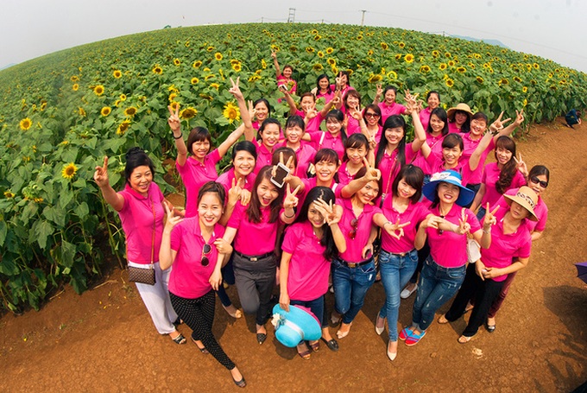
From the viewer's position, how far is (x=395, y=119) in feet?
12.6

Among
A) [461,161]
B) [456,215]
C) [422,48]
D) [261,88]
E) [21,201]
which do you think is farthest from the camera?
[422,48]

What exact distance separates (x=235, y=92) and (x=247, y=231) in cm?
179

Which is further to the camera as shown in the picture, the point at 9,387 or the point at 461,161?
the point at 461,161

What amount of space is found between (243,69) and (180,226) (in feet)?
26.5

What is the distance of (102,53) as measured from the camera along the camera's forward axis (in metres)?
22.4

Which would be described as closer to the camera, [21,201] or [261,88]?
[21,201]

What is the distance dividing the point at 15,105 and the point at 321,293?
11.8 metres

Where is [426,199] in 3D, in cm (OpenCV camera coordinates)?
(127, 2, 321)

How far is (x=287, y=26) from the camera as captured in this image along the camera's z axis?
25.9 m

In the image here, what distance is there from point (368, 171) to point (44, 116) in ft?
23.4

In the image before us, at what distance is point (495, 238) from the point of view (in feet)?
10.0

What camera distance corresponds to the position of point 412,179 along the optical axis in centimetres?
291

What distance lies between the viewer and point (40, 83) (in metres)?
14.8

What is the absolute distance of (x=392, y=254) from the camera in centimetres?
320

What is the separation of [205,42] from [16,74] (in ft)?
80.2

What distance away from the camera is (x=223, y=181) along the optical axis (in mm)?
3359

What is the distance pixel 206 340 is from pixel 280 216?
4.37 feet

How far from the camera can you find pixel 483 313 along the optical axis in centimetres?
354

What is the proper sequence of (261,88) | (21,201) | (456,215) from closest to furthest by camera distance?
1. (456,215)
2. (21,201)
3. (261,88)

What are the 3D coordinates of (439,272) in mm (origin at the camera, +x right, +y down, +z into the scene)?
(1383, 718, 3150)

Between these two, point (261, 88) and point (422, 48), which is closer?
point (261, 88)

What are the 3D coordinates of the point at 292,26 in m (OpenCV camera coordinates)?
(-0.10, -13.28, 26.02)
